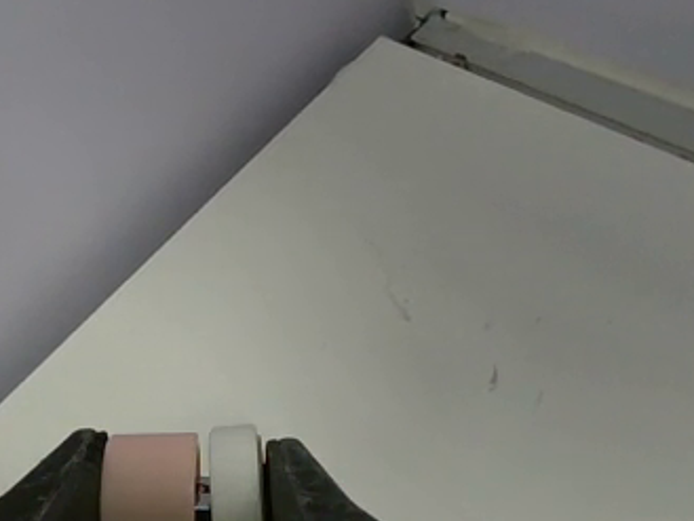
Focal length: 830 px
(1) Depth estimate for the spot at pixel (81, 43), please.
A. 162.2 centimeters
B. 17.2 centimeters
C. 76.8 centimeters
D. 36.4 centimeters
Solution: D
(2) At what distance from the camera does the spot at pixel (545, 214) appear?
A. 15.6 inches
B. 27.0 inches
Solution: A
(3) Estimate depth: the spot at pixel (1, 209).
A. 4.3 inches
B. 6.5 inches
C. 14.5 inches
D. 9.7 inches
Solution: C
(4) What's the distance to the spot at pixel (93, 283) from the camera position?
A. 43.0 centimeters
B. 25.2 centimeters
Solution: A
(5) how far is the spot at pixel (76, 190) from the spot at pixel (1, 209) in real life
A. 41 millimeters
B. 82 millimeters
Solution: A
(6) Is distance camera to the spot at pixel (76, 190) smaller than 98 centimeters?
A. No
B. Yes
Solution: B
